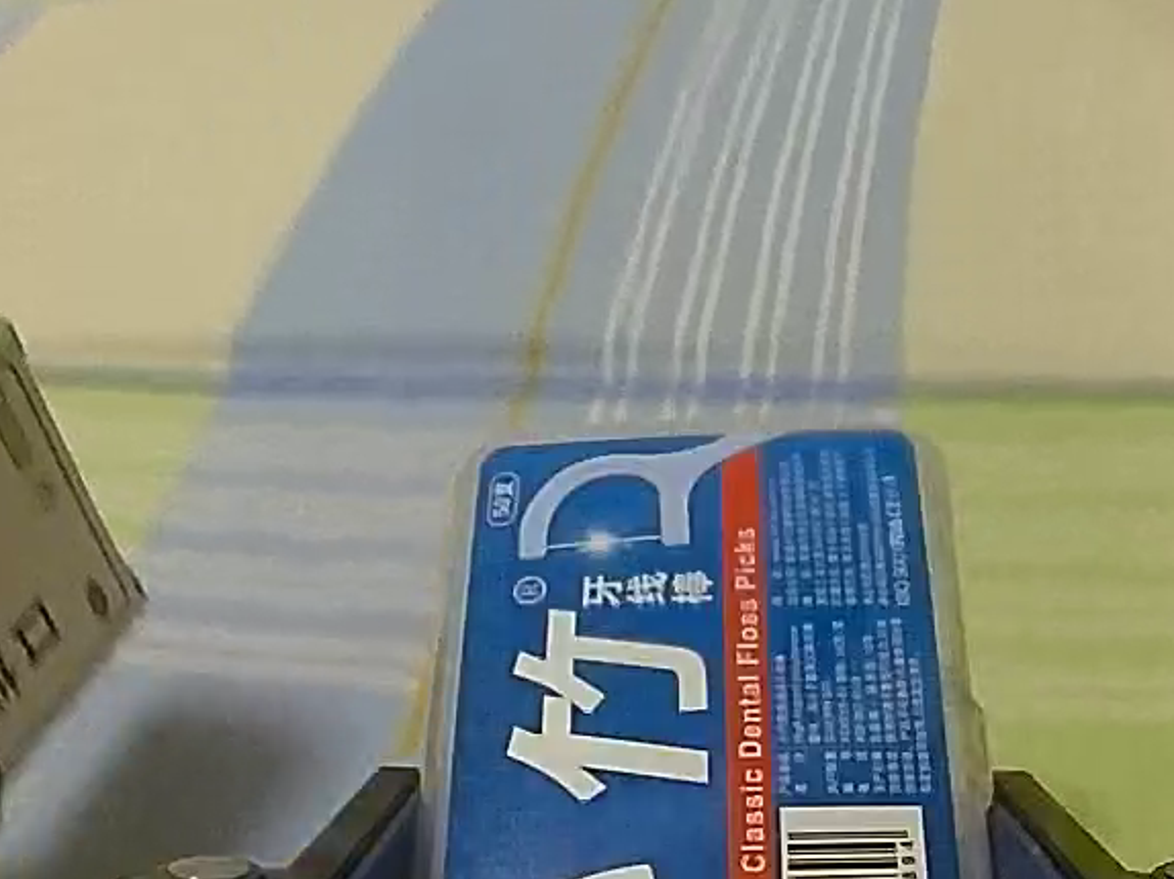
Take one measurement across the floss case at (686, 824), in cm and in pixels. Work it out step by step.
Physical size ~ 4.7 cm
Edge pixels: (434, 824), (986, 824)
Size in the image = 986 - 434 = 552 px
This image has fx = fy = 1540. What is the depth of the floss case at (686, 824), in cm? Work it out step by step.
Distance from the camera = focal length * physical size / size in the image = 1540 * 4.7 / 552 = 13.1 cm
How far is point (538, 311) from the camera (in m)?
0.328
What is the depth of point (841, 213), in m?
0.341
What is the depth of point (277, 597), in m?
0.278
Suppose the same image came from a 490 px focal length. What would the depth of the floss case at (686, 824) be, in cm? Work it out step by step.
Distance from the camera = focal length * physical size / size in the image = 490 * 4.7 / 552 = 4.2 cm
